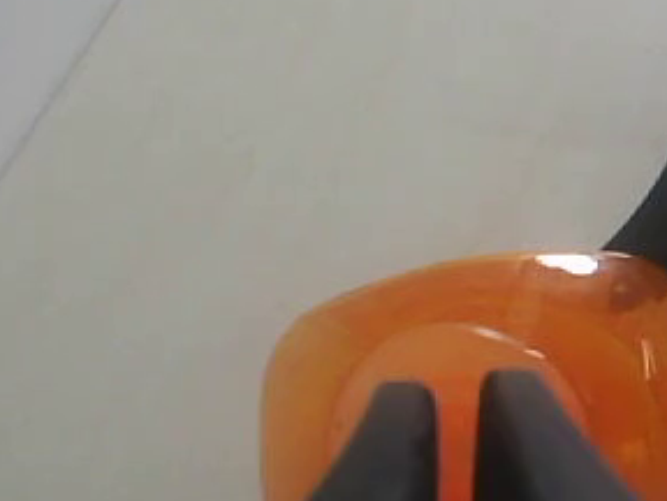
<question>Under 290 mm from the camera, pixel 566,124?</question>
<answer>no</answer>
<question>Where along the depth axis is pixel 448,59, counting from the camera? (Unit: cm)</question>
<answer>49.5 cm</answer>
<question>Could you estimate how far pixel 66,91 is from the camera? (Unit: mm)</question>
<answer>521 mm</answer>
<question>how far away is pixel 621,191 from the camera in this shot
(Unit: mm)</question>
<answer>440 mm</answer>
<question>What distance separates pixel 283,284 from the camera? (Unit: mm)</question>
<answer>445 mm</answer>
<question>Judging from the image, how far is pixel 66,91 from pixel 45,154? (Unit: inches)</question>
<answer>1.4 in</answer>
